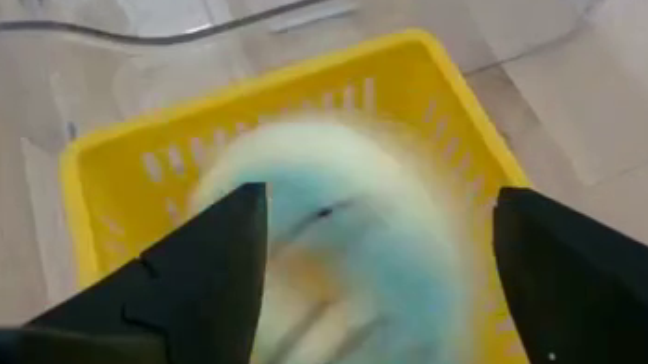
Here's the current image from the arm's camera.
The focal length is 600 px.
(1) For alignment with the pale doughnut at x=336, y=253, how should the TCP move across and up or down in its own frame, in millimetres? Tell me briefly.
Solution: Go 7 millimetres left and 26 millimetres down.
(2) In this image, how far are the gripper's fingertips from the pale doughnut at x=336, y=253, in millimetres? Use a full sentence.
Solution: The distance from the fingertips to the pale doughnut at x=336, y=253 is 36 millimetres.
